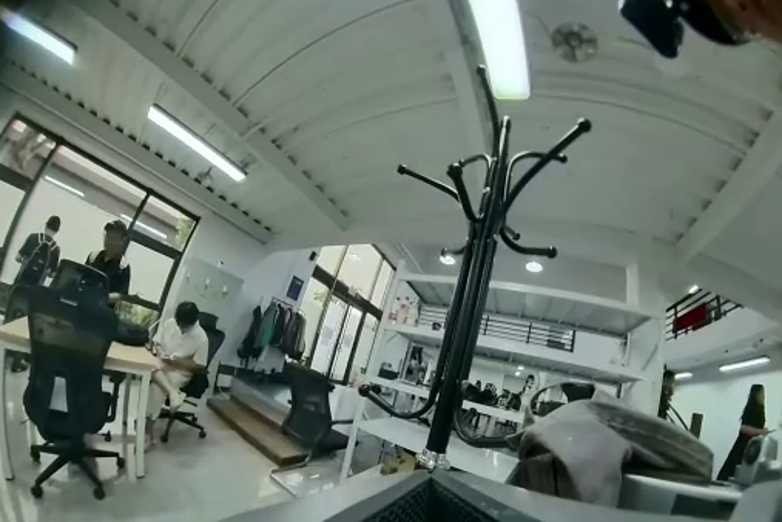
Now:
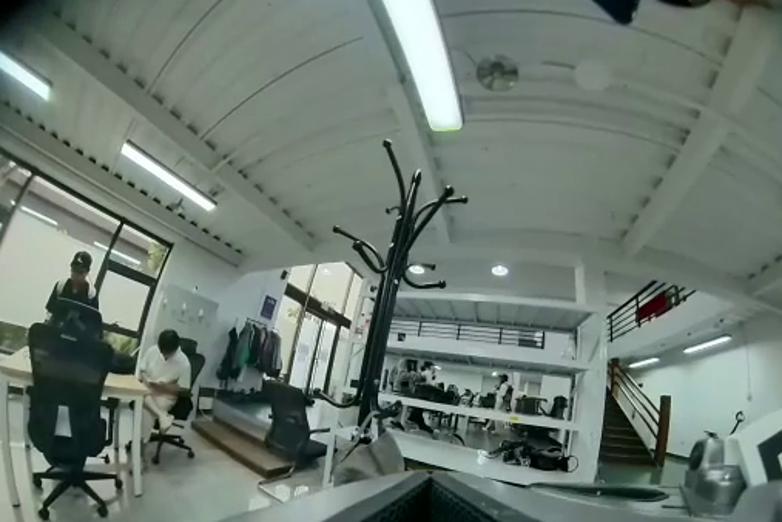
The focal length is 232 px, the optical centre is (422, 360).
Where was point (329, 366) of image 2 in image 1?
[351, 353]
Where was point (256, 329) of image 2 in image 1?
[281, 309]
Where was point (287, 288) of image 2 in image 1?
[315, 269]
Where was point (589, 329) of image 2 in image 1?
[643, 336]
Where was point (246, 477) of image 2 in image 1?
[258, 464]
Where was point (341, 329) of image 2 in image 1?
[367, 316]
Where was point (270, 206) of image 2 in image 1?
[303, 179]
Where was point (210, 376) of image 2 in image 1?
[230, 353]
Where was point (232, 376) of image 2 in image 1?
[253, 355]
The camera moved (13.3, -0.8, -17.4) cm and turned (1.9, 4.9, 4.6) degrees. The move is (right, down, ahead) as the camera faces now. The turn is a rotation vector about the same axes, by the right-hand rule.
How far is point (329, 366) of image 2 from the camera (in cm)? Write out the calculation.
Same point in image 1: (351, 353)
Lens distortion: small
With the camera's turn undone = (351, 353) rotated by (-1.9, -4.9, -4.6) degrees = (329, 367)
Disparity in y = 367 - 366 = 1 px, too small to triangulate
Depth by eye ≈ 494.9 cm
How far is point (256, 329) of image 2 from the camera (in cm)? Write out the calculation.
Same point in image 1: (281, 309)
Lens distortion: too large to triangulate
Depth by eye ≈ 362.6 cm
